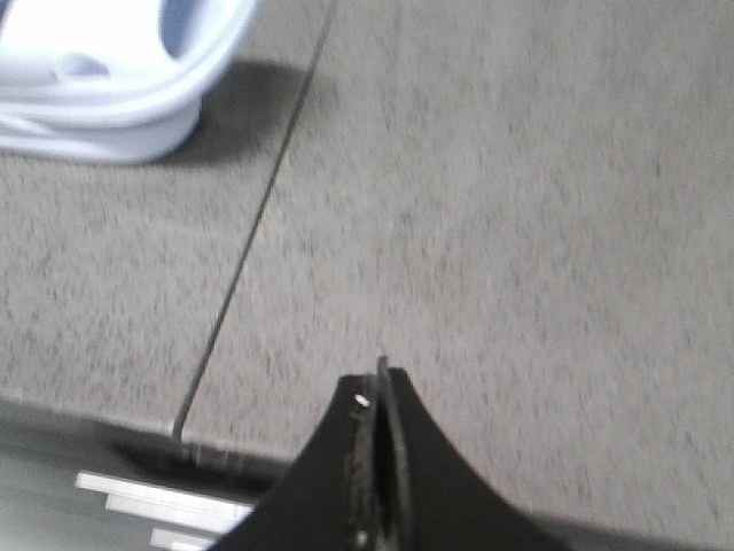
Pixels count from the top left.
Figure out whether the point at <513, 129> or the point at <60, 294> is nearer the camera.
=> The point at <60, 294>.
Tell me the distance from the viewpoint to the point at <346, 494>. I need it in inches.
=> 2.9 in.
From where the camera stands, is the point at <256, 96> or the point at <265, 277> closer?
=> The point at <265, 277>.
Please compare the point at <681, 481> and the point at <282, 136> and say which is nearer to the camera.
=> The point at <681, 481>.
